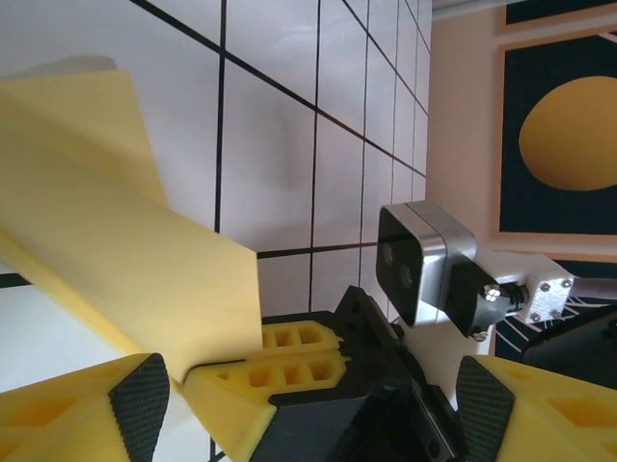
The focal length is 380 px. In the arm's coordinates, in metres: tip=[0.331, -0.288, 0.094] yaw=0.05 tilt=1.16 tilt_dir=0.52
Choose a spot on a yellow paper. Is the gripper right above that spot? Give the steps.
Yellow paper: pixel (155, 281)
Where the gripper would land: (102, 330)
Error right in the image ≈ 0.005 m
Error up in the image ≈ 0.018 m
Image right, in the arm's axes = (cos(yaw), sin(yaw)) = (cos(0.05), sin(0.05)) = (0.999, 0.050)
Image up, in the arm's axes = (-sin(yaw), cos(yaw)) = (-0.050, 0.999)
Move = error right × image right + error up × image up = 0.005 × (0.999, 0.050) + 0.018 × (-0.050, 0.999) = (0.004, 0.018) m
Target = tip + move = (0.331, -0.288) + (0.004, 0.018) = (0.335, -0.270) m
Distance to move = √(0.004² + 0.018²) = 0.018 m
Lined up (within 0.02 m)? 0.018 < 0.02, so yes
